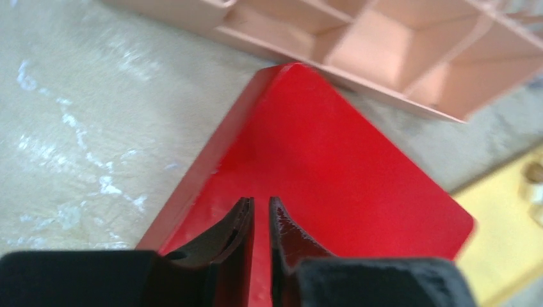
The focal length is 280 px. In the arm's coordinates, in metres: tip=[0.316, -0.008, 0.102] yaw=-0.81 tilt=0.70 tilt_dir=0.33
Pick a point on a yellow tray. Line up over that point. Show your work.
Yellow tray: pixel (500, 257)
Going straight down, the gripper lands at: (249, 188)
Offset right in the image ≈ 0.393 m
Offset up in the image ≈ -0.169 m
Image right, in the arm's axes = (cos(yaw), sin(yaw)) = (cos(-0.81), sin(-0.81)) = (0.689, -0.724)
Image up, in the arm's axes = (-sin(yaw), cos(yaw)) = (0.724, 0.689)
Move = offset right · image right + offset up · image up = 0.393 · (0.689, -0.724) + (-0.169) · (0.724, 0.689) = (0.148, -0.401) m
Goal = tip + move = (0.316, -0.008) + (0.148, -0.401) = (0.464, -0.409) m
Length of the move = √(0.148² + (-0.401)²) = 0.427 m
Lined up before the move (within 0.02 m)? 0.427 ≥ 0.02, so no
